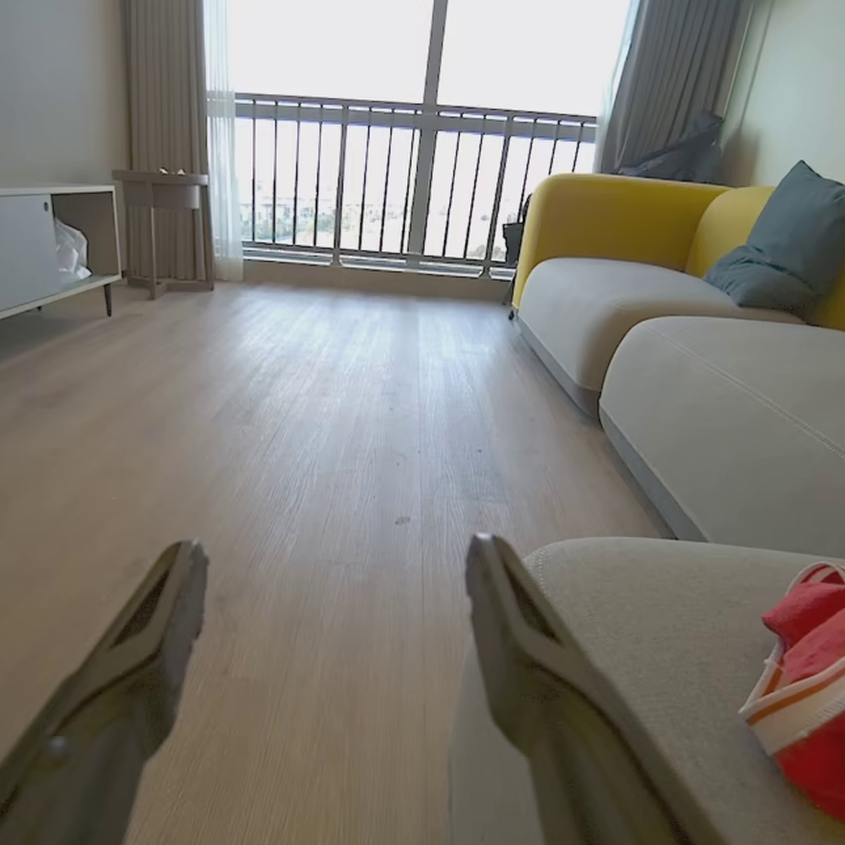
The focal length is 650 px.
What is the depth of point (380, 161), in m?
3.543
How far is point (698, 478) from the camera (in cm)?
107.2
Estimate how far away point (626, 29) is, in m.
2.985
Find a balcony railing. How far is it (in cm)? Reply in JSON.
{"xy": [380, 182], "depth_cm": 358.2}
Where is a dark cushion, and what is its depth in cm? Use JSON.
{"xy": [777, 274], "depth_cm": 162.1}
